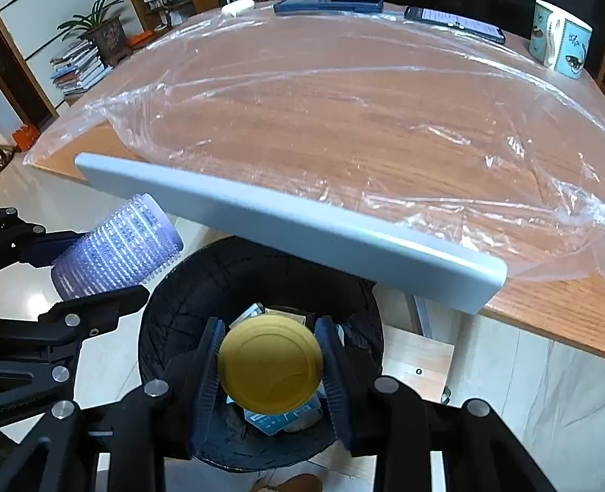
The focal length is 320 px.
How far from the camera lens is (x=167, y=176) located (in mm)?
168

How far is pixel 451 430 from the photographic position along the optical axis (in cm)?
6.5

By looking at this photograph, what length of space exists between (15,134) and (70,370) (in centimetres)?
338.5

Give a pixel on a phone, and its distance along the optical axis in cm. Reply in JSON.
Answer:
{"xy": [455, 22], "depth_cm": 31.1}

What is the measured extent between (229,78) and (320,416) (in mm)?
394

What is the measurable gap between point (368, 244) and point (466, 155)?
0.107 m

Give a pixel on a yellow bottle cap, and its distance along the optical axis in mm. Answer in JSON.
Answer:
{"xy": [269, 364], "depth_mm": 97}

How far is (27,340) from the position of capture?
0.274ft

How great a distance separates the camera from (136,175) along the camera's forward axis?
0.176m

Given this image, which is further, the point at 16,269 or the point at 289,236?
the point at 16,269

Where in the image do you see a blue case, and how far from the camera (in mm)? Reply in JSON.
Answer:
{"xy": [327, 4], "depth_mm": 348}

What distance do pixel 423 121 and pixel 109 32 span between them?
6.017 ft

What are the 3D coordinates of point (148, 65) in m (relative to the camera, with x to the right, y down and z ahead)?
(-0.203, -0.249, 0.340)

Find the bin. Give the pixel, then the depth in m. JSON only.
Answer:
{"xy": [179, 308], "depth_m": 0.330}

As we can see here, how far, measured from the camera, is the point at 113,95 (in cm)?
30.0

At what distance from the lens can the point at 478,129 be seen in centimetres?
19.2

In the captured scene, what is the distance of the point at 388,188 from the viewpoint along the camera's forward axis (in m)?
0.170

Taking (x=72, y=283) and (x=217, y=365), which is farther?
(x=72, y=283)

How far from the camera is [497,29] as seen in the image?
30.5 centimetres

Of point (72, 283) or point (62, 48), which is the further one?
point (62, 48)

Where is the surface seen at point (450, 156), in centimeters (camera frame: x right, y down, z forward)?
(9.5, -5.6, 17.9)

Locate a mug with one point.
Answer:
(560, 42)
